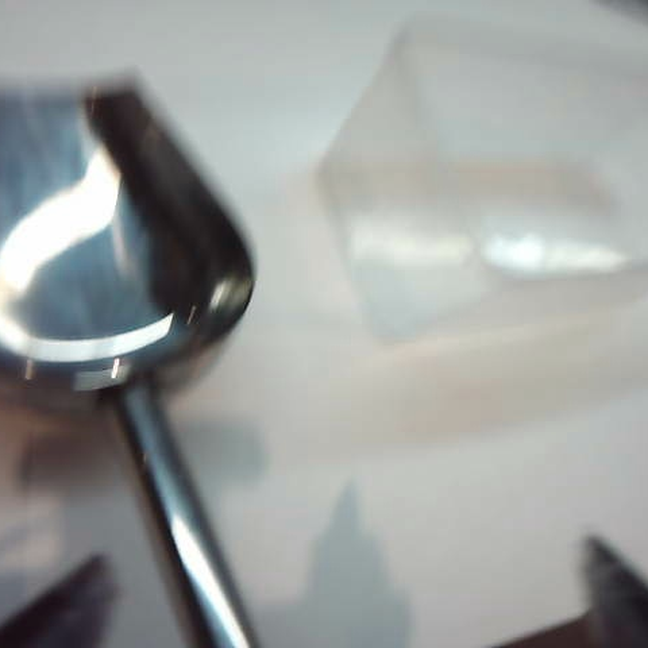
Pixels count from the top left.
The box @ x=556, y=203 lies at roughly 0.474 meters from the camera.
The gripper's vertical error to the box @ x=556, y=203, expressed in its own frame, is 0.068 meters down.
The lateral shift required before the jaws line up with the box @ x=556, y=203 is 0.122 meters right.
